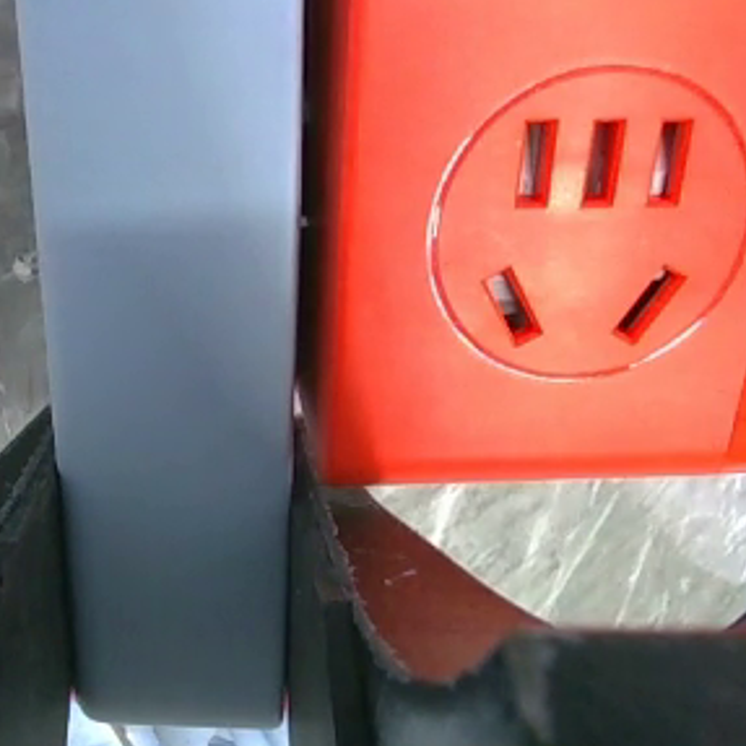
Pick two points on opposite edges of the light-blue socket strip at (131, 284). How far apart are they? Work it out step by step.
Real size ≈ 2.4 cm
Edge pixels: (42, 284), (295, 284)
Size in pixels = 295 − 42 = 253 px
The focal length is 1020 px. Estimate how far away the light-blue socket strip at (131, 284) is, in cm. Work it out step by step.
Distance from the camera = focal length × real size / size in pixels = 1020 × 2.4 / 253 = 9.7 cm
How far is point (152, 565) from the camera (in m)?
0.09
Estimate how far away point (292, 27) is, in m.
0.09
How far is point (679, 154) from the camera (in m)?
0.09
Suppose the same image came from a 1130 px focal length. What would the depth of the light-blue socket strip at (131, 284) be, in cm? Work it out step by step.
Distance from the camera = focal length × real size / size in pixels = 1130 × 2.4 / 253 = 10.7 cm
